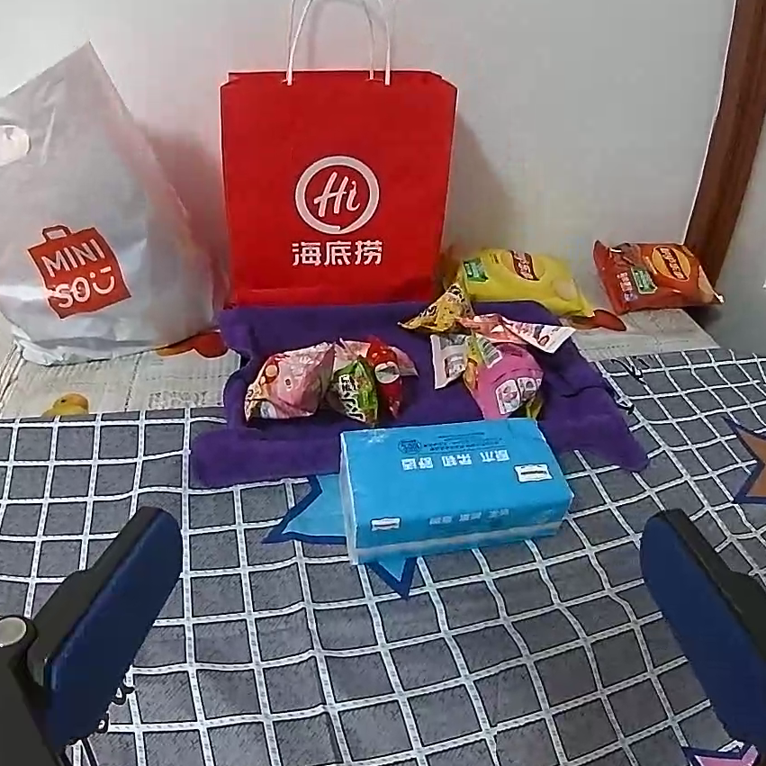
> Regardless of distance from the camera, which is larger, the orange crisp bag seen at <655, 275> or the grey plastic shopping bag seen at <70, 235>?
The grey plastic shopping bag.
> Work out the camera-relative left/right, up/down and forward/back move that takes the purple towel-lined tray seen at <277, 460> to the spot where the grey plastic shopping bag seen at <70, 235> is. Measure in cm.
21.6 centimetres left, 19.3 centimetres up, 2.7 centimetres forward.
> which direction in depth does the red paper carrier bag seen at <340, 190> travel to get to the blue rectangular tissue pack seen at <453, 491>: farther from the camera or closer to it?
Closer.
